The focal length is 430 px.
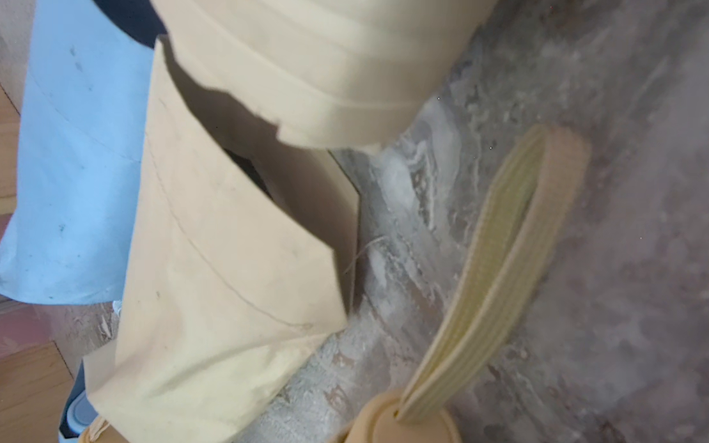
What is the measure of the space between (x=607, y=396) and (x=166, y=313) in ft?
0.42

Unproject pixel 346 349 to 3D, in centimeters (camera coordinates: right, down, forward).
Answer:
(-0.2, 4.0, 14.4)

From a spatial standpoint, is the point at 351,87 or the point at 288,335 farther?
the point at 288,335

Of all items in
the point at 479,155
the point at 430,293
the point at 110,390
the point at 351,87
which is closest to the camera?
the point at 351,87

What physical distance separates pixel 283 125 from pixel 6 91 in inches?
19.38

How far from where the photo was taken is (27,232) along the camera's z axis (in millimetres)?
205

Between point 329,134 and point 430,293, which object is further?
point 430,293

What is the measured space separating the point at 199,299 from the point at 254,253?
0.090ft

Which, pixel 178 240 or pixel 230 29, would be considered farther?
pixel 178 240

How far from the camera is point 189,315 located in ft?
0.45

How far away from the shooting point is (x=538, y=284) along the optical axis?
0.08 meters

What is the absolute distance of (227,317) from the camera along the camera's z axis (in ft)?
0.42

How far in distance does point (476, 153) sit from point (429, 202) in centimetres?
1.8

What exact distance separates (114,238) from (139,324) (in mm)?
38

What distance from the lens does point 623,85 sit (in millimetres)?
64

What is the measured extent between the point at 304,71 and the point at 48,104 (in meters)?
0.14

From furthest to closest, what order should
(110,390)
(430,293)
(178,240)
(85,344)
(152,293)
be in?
(85,344)
(110,390)
(152,293)
(178,240)
(430,293)

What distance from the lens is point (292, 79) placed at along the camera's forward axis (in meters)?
0.07

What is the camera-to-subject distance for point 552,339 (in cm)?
8.4

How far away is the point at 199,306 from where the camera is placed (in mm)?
132

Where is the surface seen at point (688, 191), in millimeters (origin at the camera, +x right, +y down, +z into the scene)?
(53, -5, 59)

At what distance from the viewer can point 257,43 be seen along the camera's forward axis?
0.07 meters

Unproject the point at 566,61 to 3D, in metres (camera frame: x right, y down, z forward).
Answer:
(0.037, -0.026, 0.071)
